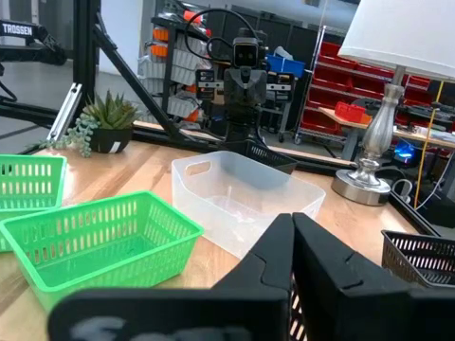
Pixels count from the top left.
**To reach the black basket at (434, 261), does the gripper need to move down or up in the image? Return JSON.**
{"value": "down"}

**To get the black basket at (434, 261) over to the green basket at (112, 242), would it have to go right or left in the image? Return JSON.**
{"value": "left"}

